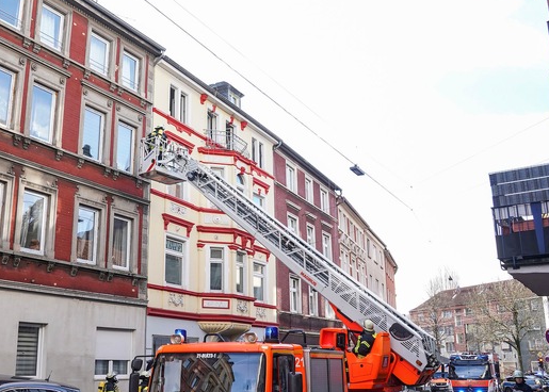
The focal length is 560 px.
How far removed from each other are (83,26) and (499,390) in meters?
25.7

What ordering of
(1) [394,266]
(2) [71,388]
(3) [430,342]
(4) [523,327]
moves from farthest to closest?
(1) [394,266] > (4) [523,327] > (3) [430,342] > (2) [71,388]

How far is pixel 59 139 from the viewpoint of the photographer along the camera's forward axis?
1851cm

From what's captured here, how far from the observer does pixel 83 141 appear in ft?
64.5

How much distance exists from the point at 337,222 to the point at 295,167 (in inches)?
301

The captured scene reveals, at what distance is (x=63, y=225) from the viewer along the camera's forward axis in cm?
1806

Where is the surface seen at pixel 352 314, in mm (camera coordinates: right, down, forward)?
(2004, 3071, 14462)

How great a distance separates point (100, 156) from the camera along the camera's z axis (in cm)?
2023

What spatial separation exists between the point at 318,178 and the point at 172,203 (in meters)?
17.8

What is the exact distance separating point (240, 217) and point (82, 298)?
19.0 feet

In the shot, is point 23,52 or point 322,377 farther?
point 23,52

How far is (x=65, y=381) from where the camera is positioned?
16925 millimetres

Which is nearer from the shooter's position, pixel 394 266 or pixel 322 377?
pixel 322 377

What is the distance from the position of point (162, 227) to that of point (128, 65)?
6560 millimetres

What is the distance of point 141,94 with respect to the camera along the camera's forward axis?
22270 mm

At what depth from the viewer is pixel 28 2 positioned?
18.4m

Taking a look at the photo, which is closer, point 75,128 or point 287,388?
point 287,388

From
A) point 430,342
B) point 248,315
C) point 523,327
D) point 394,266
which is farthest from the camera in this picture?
point 394,266

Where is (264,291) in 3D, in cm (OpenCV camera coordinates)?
(-49, 482, 2818)

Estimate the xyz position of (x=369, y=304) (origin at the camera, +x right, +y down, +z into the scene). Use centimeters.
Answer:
(241, 276, 1428)

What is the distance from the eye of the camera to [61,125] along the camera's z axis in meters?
18.7

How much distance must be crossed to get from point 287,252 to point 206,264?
8.01 m

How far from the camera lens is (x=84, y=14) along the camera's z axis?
20.4 meters
